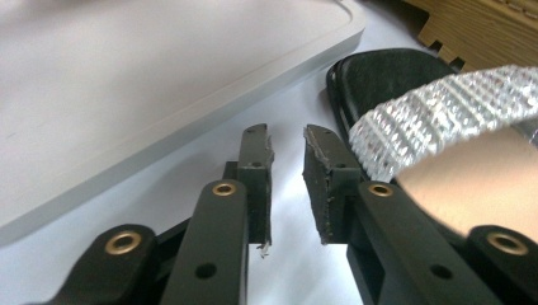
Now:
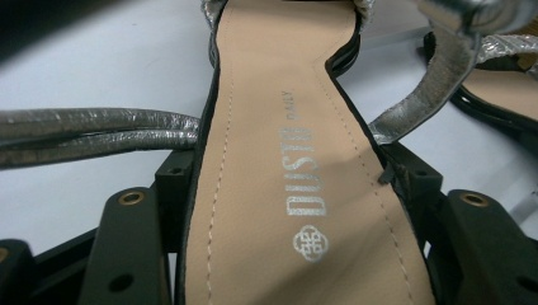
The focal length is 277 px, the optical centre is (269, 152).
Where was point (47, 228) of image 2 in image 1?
out of view
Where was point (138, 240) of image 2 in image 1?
on the gripper
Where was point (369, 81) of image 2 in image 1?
hidden
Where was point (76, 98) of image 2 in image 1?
out of view
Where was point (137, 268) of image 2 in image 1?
on the gripper
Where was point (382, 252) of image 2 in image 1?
out of view
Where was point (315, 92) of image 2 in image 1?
out of view
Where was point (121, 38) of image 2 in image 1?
out of view
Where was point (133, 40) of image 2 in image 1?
out of view
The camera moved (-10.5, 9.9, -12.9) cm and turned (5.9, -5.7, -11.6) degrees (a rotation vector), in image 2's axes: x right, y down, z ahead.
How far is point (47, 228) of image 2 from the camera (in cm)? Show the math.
Same point in image 1: out of view, so can't triangulate
Estimated depth ≈ 15.0 cm
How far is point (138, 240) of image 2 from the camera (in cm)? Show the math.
Same point in image 1: it moves with the camera, so can't triangulate
Estimated depth ≈ 5.7 cm
